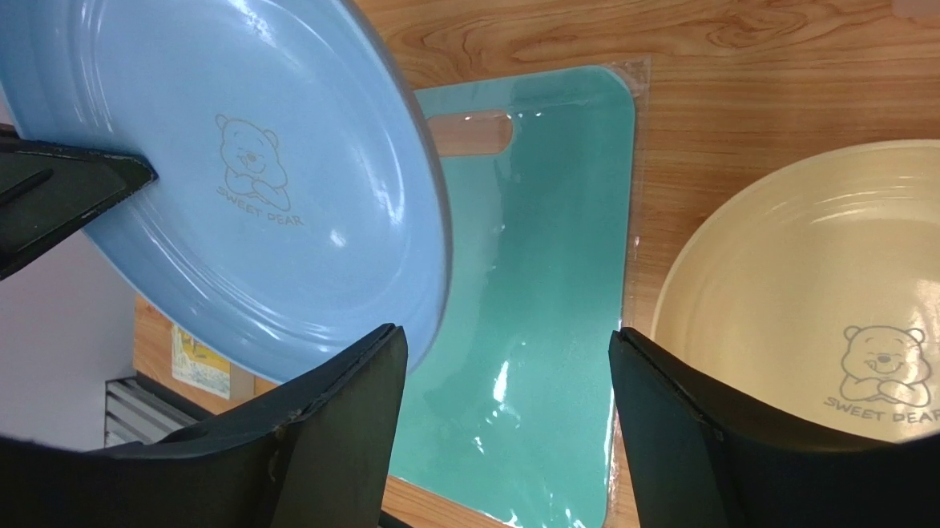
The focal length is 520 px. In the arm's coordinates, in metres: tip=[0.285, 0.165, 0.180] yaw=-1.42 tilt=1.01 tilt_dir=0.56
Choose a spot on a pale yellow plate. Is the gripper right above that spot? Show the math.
Pale yellow plate: pixel (842, 297)
Going straight down, the gripper lands at: (655, 310)
Error right in the image ≈ 0.084 m
Error up in the image ≈ 0.006 m
Image right, in the arm's axes = (cos(yaw), sin(yaw)) = (cos(-1.42), sin(-1.42)) = (0.150, -0.989)
Image up, in the arm's axes = (-sin(yaw), cos(yaw)) = (0.989, 0.150)
Move = error right × image right + error up × image up = 0.084 × (0.150, -0.989) + 0.006 × (0.989, 0.150) = (0.019, -0.082) m
Target = tip + move = (0.285, 0.165) + (0.019, -0.082) = (0.304, 0.083) m
Length of the move = √(0.019² + (-0.082)²) = 0.084 m
Lined up (within 0.02 m)? 0.084 ≥ 0.02, so no
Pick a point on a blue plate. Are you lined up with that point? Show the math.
Blue plate: pixel (279, 243)
Going straight down, the gripper lands at: (655, 310)
Error right in the image ≈ -0.121 m
Error up in the image ≈ 0.034 m
Image right, in the arm's axes = (cos(yaw), sin(yaw)) = (cos(-1.42), sin(-1.42)) = (0.150, -0.989)
Image up, in the arm's axes = (-sin(yaw), cos(yaw)) = (0.989, 0.150)
Move = error right × image right + error up × image up = -0.121 × (0.150, -0.989) + 0.034 × (0.989, 0.150) = (0.015, 0.125) m
Target = tip + move = (0.285, 0.165) + (0.015, 0.125) = (0.300, 0.290) m
Length of the move = √(0.015² + 0.125²) = 0.126 m
Lined up (within 0.02 m)? 0.126 ≥ 0.02, so no
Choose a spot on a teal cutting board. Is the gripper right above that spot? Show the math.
Teal cutting board: pixel (503, 437)
Going straight down, the gripper lands at: (655, 310)
Error right in the image ≈ -0.114 m
Error up in the image ≈ -0.091 m
Image right, in the arm's axes = (cos(yaw), sin(yaw)) = (cos(-1.42), sin(-1.42)) = (0.150, -0.989)
Image up, in the arm's axes = (-sin(yaw), cos(yaw)) = (0.989, 0.150)
Move = error right × image right + error up × image up = -0.114 × (0.150, -0.989) + (-0.091) × (0.989, 0.150) = (-0.107, 0.099) m
Target = tip + move = (0.285, 0.165) + (-0.107, 0.099) = (0.178, 0.264) m
Length of the move = √((-0.107)² + 0.099²) = 0.146 m
Lined up (within 0.02 m)? 0.146 ≥ 0.02, so no
